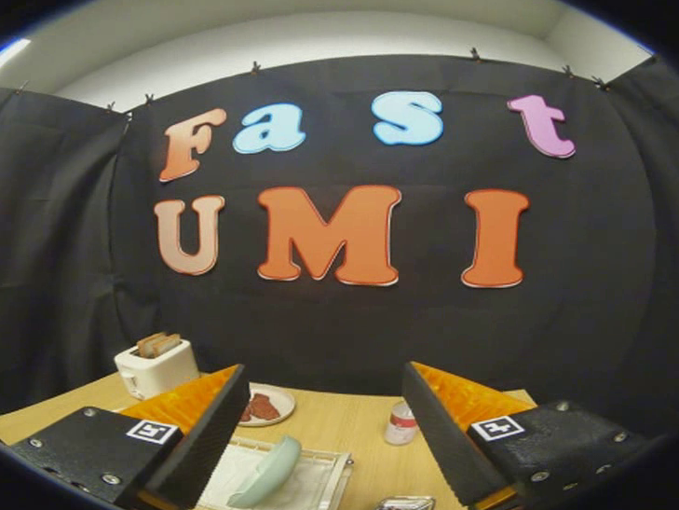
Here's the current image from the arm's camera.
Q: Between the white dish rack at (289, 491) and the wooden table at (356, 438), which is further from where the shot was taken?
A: The wooden table
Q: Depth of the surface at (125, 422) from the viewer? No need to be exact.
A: 7 centimeters
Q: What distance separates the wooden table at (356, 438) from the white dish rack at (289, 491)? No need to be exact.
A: 21 centimeters
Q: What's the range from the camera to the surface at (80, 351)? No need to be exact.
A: 67 centimeters
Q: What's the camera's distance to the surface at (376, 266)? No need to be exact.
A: 69 centimeters
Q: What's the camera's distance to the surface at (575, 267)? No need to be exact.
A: 57 centimeters
